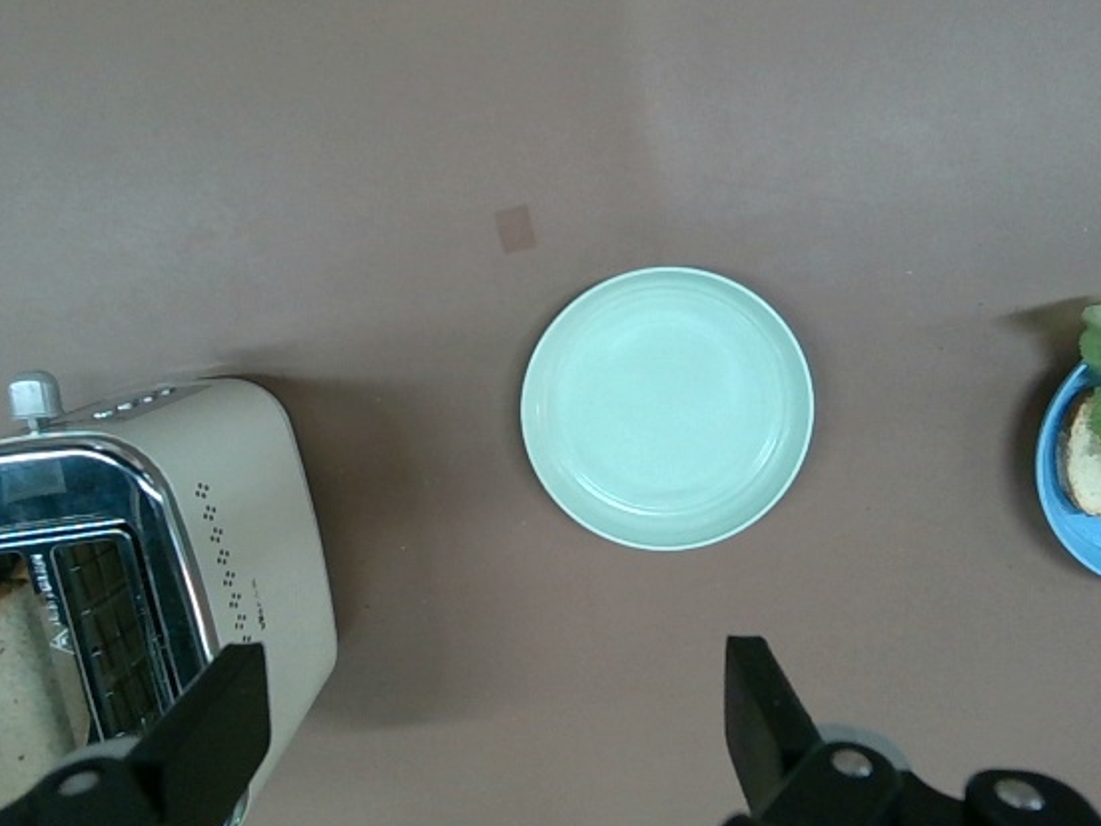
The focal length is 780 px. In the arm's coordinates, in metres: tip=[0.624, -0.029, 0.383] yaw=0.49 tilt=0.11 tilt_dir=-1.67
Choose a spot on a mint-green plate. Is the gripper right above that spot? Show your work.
Mint-green plate: pixel (667, 386)
Spot straight below the gripper: (570, 354)
Error right in the picture: about 0.067 m
Error up in the picture: about -0.025 m
Picture right, in the arm's axes = (cos(yaw), sin(yaw)) = (cos(0.49), sin(0.49)) = (0.882, 0.471)
Picture up, in the arm's axes = (-sin(yaw), cos(yaw)) = (-0.471, 0.882)
Move = error right * picture right + error up * picture up = 0.067 * (0.882, 0.471) + (-0.025) * (-0.471, 0.882) = (0.071, 0.010) m
Target = tip + move = (0.624, -0.029) + (0.071, 0.010) = (0.695, -0.019) m
Distance to move = sqrt(0.071^2 + 0.010^2) = 0.072 m
Lined up (within 0.02 m)? 0.072 >= 0.02, so no
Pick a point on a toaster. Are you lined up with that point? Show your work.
Toaster: pixel (152, 509)
Spot straight below the gripper: (570, 354)
Error right in the picture: about -0.207 m
Error up in the picture: about -0.050 m
Picture right, in the arm's axes = (cos(yaw), sin(yaw)) = (cos(0.49), sin(0.49)) = (0.882, 0.471)
Picture up, in the arm's axes = (-sin(yaw), cos(yaw)) = (-0.471, 0.882)
Move = error right * picture right + error up * picture up = -0.207 * (0.882, 0.471) + (-0.050) * (-0.471, 0.882) = (-0.159, -0.142) m
Target = tip + move = (0.624, -0.029) + (-0.159, -0.142) = (0.465, -0.171) m
Distance to move = sqrt((-0.159)^2 + (-0.142)^2) = 0.213 m
Lined up (within 0.02 m)? 0.213 >= 0.02, so no
